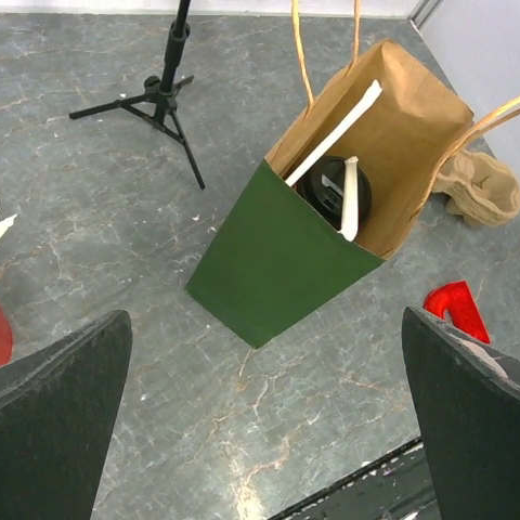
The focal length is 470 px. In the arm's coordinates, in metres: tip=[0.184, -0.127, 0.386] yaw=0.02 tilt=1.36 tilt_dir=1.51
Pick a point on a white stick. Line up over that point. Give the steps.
White stick: pixel (373, 92)
Where the gripper would land: (138, 438)
Error right in the image ≈ 0.164 m
Error up in the image ≈ 0.298 m
Image right, in the arm's axes = (cos(yaw), sin(yaw)) = (cos(0.02), sin(0.02)) = (1.000, 0.020)
Image up, in the arm's axes = (-sin(yaw), cos(yaw)) = (-0.020, 1.000)
Move = error right * image right + error up * image up = 0.164 * (1.000, 0.020) + 0.298 * (-0.020, 1.000) = (0.158, 0.301) m
Goal = tip + move = (0.184, -0.127) + (0.158, 0.301) = (0.342, 0.174) m
Distance to move = sqrt(0.158^2 + 0.301^2) = 0.340 m
Lined up already (within 0.02 m)? 0.340 >= 0.02, so no
